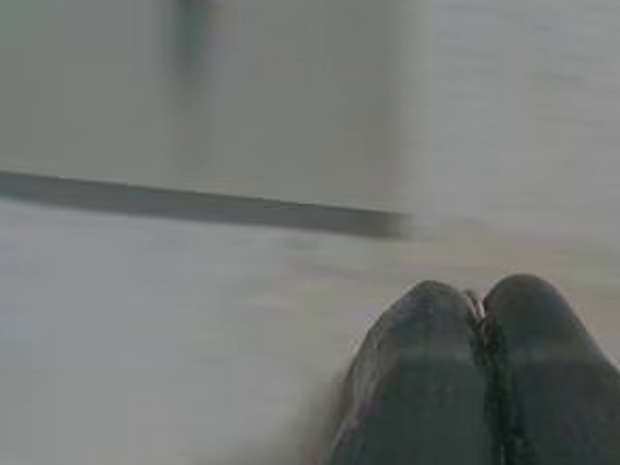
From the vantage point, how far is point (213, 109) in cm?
30.9

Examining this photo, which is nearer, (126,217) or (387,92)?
(387,92)

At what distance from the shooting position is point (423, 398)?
0.225 feet

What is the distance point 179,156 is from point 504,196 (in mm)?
119

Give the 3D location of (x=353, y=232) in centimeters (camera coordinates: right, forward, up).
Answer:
(1.6, 30.6, 0.0)

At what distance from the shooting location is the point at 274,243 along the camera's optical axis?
0.318m

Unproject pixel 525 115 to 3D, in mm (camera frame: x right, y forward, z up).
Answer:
(70, 273, 38)

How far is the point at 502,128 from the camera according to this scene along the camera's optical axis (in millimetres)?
277

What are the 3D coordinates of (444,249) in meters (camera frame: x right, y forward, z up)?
(0.047, 0.295, -0.006)

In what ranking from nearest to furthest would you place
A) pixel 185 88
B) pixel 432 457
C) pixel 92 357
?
pixel 432 457 < pixel 185 88 < pixel 92 357

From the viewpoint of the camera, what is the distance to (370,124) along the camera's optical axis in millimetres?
291

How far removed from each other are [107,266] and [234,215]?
6.3 cm

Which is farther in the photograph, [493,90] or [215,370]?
[215,370]

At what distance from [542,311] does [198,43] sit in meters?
0.241

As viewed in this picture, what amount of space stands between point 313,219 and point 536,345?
0.236 m

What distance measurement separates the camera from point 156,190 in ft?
1.083

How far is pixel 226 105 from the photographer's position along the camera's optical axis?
307mm

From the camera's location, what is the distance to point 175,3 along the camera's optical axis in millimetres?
302

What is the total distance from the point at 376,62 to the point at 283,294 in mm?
94

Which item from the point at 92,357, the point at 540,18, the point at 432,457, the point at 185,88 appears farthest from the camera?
the point at 92,357

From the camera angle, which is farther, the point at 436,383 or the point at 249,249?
the point at 249,249

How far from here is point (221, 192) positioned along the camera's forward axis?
12.55 inches

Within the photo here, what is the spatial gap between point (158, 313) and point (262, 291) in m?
0.048
